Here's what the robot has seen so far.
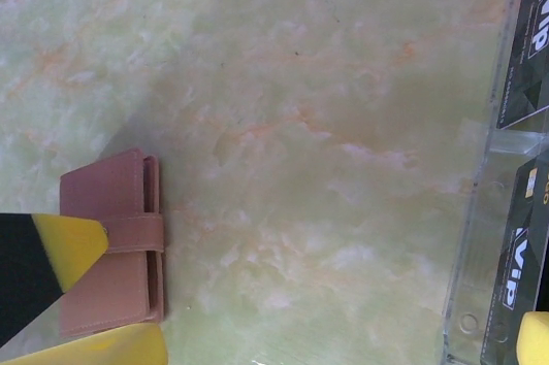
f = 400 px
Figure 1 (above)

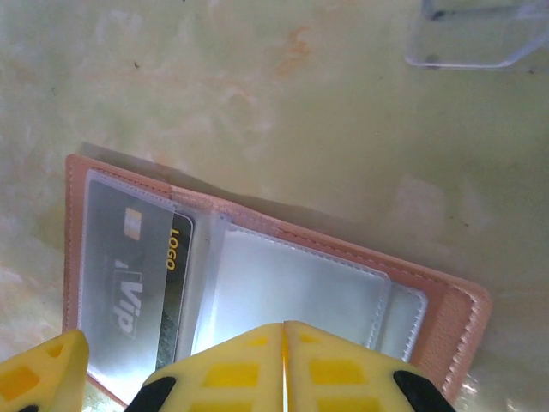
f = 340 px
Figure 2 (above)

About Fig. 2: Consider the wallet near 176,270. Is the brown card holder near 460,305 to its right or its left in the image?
right
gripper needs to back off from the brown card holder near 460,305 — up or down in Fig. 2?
down
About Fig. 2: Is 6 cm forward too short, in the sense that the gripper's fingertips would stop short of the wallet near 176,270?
no
